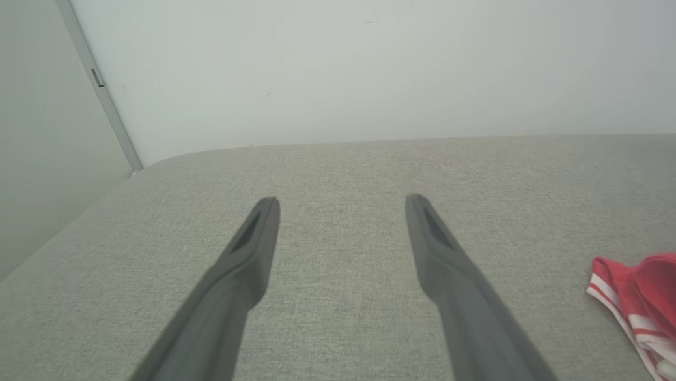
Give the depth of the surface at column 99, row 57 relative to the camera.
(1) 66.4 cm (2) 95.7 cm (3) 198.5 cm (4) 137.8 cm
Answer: 1
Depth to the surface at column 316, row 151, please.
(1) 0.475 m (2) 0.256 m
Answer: 1
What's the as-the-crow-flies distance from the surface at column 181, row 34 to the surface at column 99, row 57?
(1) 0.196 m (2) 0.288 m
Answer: 1
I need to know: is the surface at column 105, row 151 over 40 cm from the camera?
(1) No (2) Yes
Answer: 2
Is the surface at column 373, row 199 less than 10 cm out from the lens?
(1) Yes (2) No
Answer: 2
